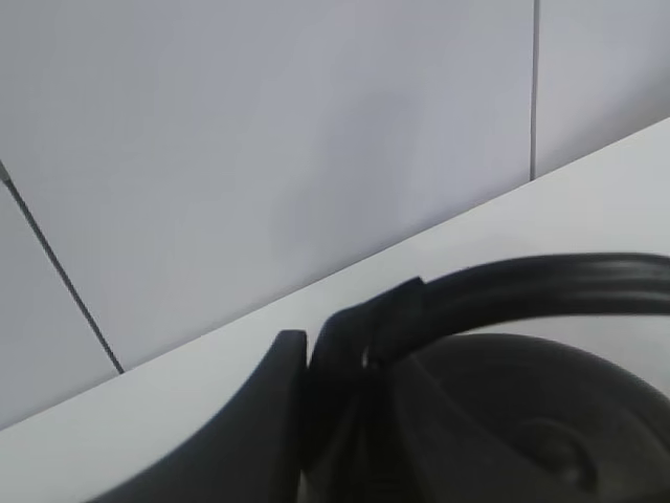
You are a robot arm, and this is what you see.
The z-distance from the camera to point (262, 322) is 40.8 cm.
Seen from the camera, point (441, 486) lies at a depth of 6.1 cm.
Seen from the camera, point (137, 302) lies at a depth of 37.1 cm.
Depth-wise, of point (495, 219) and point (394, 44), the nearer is point (394, 44).
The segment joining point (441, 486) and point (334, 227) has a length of 36.7 cm.
